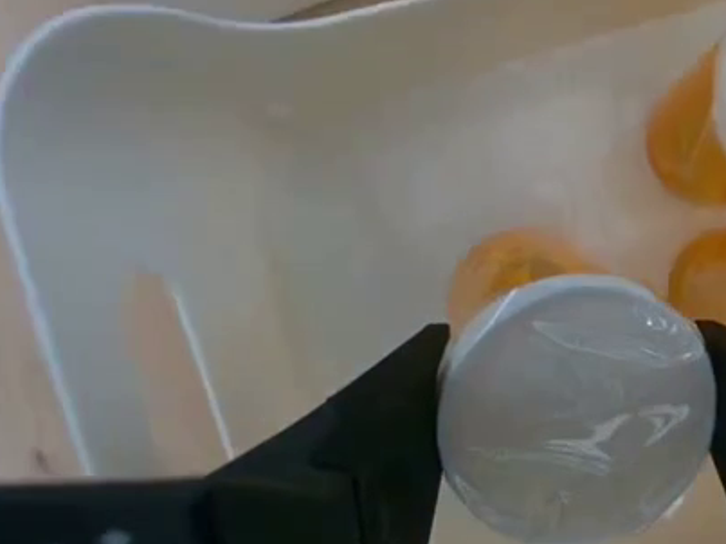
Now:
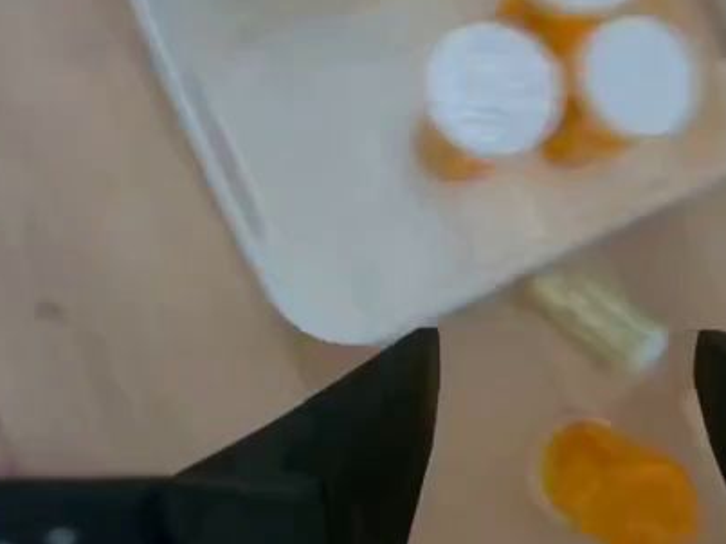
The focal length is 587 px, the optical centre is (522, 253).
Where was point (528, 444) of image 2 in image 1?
out of view
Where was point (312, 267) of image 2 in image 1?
hidden
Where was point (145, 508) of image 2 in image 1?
on the gripper
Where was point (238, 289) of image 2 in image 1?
hidden
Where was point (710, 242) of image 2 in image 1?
out of view
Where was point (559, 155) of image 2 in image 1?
hidden
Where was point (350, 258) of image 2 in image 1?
hidden
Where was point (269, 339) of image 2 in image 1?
hidden
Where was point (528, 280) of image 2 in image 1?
hidden
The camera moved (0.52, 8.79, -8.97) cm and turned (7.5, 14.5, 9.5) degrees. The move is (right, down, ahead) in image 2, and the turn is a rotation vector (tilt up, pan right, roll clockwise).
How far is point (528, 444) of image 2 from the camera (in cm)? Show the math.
Match in image 1: out of view, so can't triangulate
Depth by eye ≈ 25.7 cm
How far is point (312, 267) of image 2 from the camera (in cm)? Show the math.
Match in image 1: hidden, so can't triangulate
Depth by eye ≈ 23.7 cm
